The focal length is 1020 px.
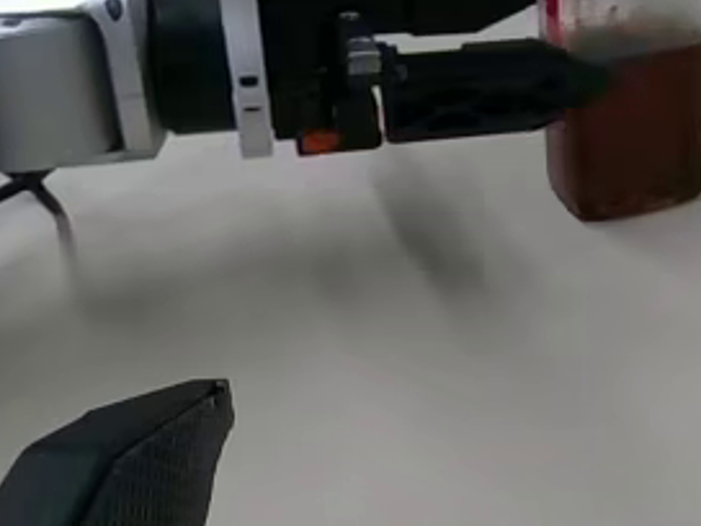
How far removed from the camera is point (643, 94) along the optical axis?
338mm

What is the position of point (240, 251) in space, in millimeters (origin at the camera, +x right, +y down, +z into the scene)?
(-39, -4, 380)

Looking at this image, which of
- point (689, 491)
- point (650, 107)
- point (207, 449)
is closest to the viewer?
point (207, 449)

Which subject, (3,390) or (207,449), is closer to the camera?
(207,449)

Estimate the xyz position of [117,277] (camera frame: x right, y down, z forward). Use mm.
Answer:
(-83, 6, 380)

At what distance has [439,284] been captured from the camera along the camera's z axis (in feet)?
1.128

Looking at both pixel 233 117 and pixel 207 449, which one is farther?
pixel 233 117

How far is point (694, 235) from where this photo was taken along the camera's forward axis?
344mm

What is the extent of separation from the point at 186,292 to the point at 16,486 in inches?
11.42

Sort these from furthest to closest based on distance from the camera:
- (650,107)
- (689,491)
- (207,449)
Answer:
(650,107), (689,491), (207,449)

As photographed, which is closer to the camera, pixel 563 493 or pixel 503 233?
pixel 563 493

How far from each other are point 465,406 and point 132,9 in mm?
155

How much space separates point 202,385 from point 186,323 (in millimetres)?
252

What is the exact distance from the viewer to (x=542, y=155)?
0.407 metres

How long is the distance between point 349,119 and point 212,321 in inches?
3.24

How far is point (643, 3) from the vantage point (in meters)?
0.322

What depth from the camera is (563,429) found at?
27.6 centimetres

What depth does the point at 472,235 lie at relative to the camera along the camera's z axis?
0.366 m

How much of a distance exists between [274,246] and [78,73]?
93 mm

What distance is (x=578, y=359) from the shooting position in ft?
0.982

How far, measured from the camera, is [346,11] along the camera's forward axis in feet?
1.045

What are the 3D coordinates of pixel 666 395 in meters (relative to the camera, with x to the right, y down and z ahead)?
(0.089, 0.037, 0.279)

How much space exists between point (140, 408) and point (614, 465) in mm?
196
